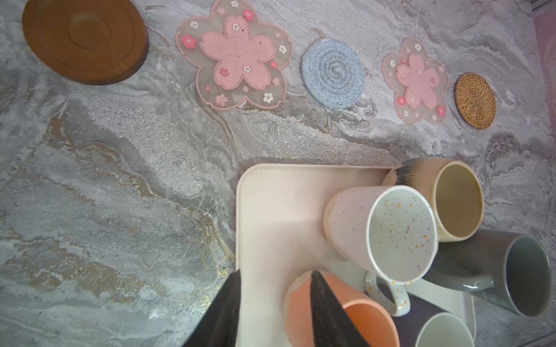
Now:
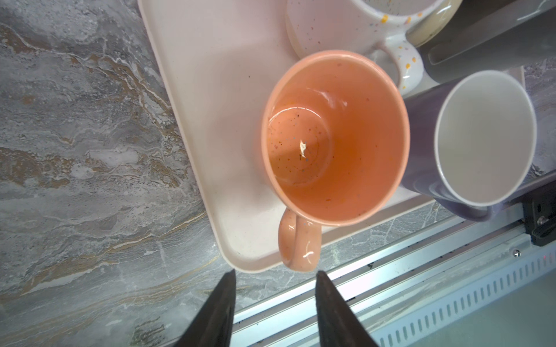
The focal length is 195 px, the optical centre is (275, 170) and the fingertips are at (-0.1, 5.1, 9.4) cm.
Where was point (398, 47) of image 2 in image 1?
[396, 289]
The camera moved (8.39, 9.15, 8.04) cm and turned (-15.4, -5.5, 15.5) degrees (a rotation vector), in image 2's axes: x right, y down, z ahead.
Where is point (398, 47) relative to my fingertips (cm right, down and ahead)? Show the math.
Match in image 1: (396, 289)
Lens distortion: small, but non-square pixels can throw off triangulation
Estimated depth ≈ 12.0 cm
Right of the camera ≈ 7.6 cm
Down from the camera ≈ -7.1 cm
From the fingertips = (right, down, depth) − fingertips = (7.6, -7.1, 12.0) − (-0.1, 5.1, 9.4) = (7.7, -12.2, 2.6) cm
Between the fingers? no
